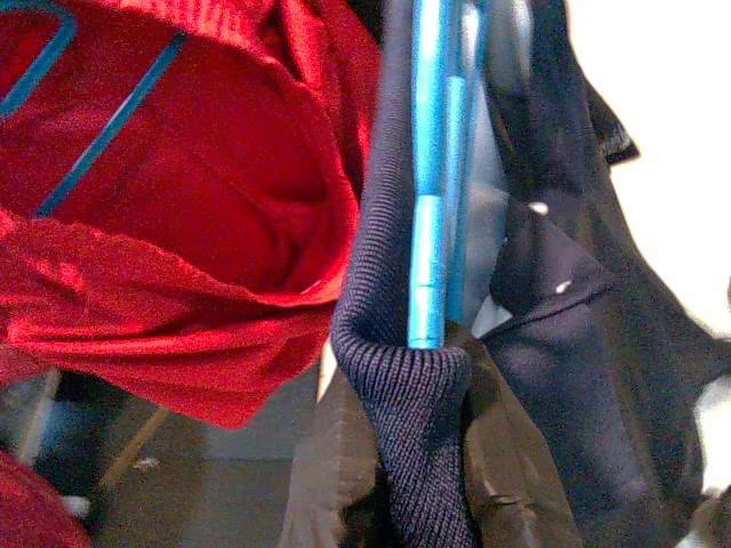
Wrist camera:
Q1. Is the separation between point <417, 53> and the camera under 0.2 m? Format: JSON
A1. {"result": true}

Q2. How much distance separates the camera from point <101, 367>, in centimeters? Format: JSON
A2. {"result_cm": 35.4}

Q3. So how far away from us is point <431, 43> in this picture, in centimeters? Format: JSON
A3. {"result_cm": 10.4}

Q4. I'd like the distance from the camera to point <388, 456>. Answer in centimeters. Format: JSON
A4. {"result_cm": 6.5}

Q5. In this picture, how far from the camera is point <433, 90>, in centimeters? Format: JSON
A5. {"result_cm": 9.9}

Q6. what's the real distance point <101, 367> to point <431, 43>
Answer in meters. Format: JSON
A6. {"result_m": 0.355}

